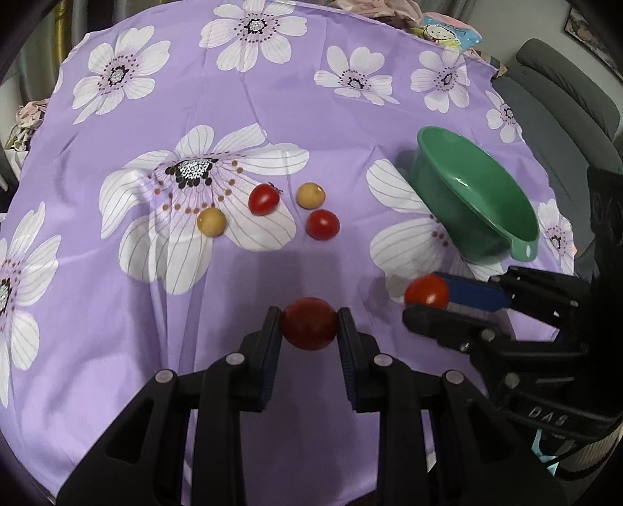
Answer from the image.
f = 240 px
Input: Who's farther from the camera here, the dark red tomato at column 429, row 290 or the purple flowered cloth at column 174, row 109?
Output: The purple flowered cloth is further away.
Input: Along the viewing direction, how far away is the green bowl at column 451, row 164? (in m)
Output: 0.311 metres or so.
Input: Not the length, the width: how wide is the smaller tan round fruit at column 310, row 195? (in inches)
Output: It's about 1.1 inches across.
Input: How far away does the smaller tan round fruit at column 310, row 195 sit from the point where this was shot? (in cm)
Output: It's about 22.3 centimetres away.
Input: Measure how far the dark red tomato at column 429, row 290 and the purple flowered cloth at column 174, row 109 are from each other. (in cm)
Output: Looks like 43.2 centimetres.
